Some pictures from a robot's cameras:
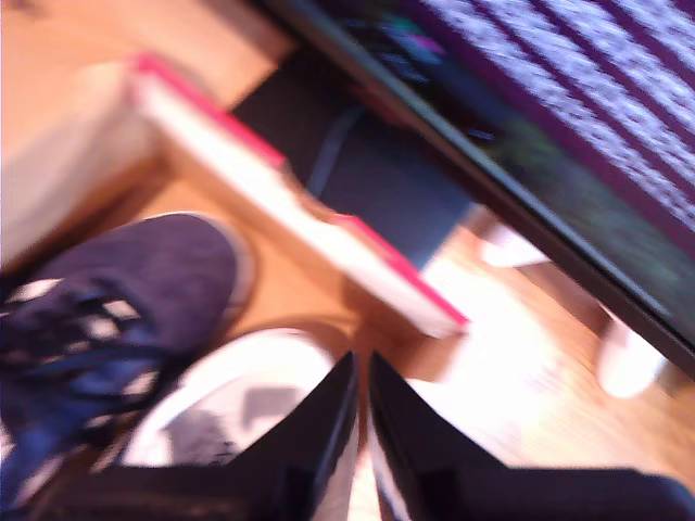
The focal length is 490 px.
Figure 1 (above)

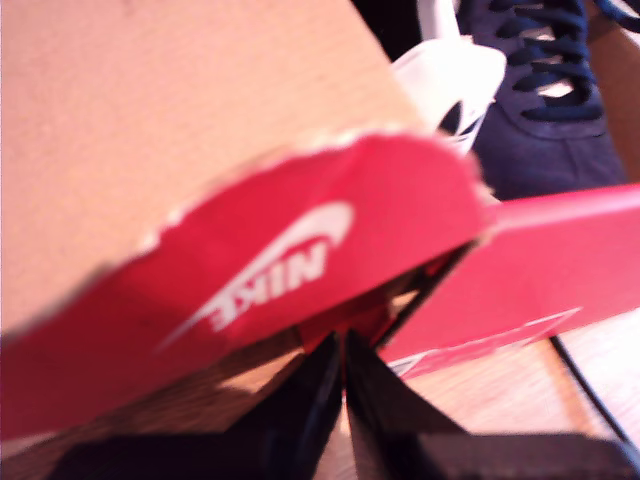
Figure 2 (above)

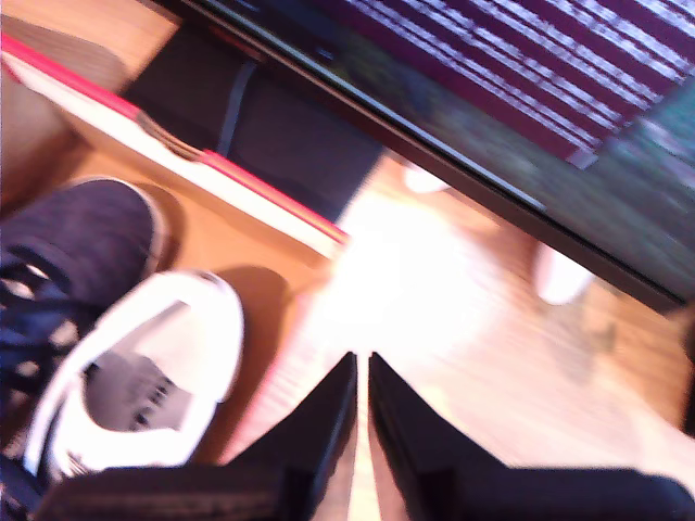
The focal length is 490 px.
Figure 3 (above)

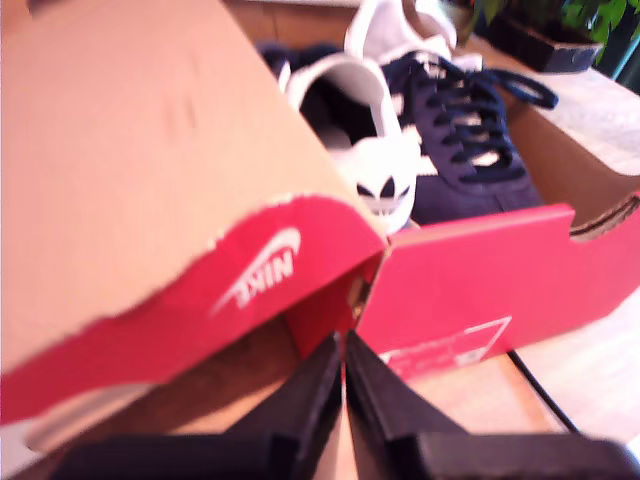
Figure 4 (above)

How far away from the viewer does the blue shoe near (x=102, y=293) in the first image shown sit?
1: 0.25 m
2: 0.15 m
1
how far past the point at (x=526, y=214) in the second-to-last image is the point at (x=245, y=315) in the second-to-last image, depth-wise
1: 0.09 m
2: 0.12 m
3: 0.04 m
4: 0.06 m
1
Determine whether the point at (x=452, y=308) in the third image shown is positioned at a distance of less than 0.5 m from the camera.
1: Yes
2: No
1
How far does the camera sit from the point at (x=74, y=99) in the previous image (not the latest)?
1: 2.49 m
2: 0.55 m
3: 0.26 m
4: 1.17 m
3
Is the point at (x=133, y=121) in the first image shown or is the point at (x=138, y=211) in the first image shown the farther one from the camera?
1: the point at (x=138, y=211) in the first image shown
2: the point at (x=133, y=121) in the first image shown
1
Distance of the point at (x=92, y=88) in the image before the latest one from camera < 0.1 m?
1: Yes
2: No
2
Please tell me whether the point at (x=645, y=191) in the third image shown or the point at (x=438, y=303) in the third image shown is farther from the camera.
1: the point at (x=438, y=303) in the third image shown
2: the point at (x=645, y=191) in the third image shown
1
